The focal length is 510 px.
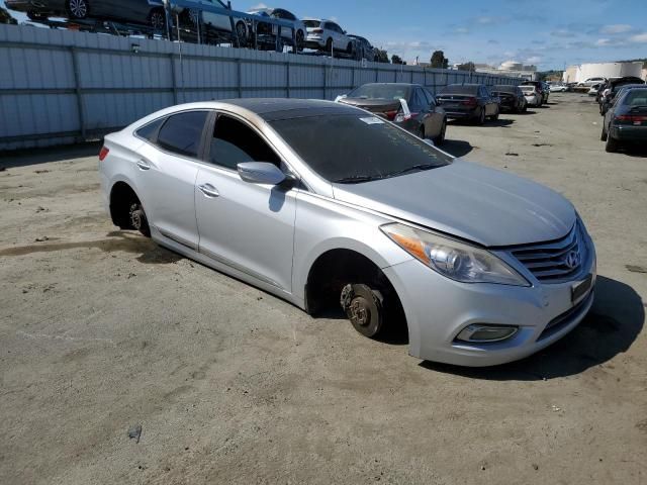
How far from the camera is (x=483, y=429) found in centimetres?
256

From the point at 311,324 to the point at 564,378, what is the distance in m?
1.63

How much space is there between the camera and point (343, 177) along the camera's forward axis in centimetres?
348

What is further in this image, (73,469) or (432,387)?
(432,387)

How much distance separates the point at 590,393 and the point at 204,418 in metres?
2.11

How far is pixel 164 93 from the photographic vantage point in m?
15.2

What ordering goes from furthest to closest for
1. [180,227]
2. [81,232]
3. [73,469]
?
1. [81,232]
2. [180,227]
3. [73,469]

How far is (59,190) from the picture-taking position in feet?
26.1

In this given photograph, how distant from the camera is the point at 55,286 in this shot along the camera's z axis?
4.28 meters

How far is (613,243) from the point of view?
18.3 ft

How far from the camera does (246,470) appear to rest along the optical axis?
7.52 ft

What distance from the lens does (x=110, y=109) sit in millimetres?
13828

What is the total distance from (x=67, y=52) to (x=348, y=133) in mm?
11360

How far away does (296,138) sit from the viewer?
3699mm

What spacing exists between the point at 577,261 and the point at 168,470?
101 inches

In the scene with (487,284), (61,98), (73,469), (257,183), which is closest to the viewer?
(73,469)

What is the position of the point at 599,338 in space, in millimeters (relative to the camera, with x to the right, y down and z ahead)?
(1850, 646, 3428)

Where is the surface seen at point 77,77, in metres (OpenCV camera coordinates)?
(-6.16, -4.13, 12.81)

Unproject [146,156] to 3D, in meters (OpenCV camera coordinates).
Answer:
(-1.62, -0.79, 4.67)

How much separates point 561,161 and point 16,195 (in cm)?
1086

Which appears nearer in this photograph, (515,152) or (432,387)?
(432,387)

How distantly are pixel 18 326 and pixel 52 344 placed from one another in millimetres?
419

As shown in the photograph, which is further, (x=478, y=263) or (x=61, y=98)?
(x=61, y=98)
